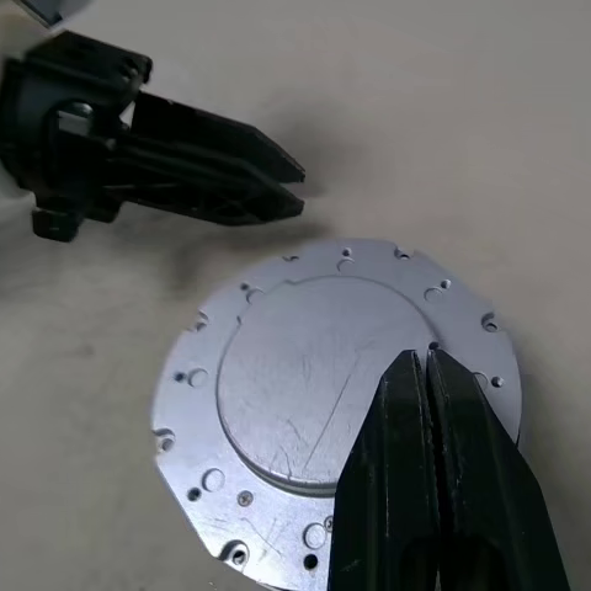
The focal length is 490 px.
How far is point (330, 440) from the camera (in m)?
0.099
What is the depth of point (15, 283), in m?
0.218
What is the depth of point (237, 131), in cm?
19.2
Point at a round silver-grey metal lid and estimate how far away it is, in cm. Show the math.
Location: (271, 376)
Opposite edges: (183, 508), (466, 287)
Apparent size = √((466 - 183)² + (508 - 287)²) = 359 px
Real size ≈ 7.9 cm
Depth = focal length · real size / apparent size = 490 · 7.9 / 359 = 10.8 cm
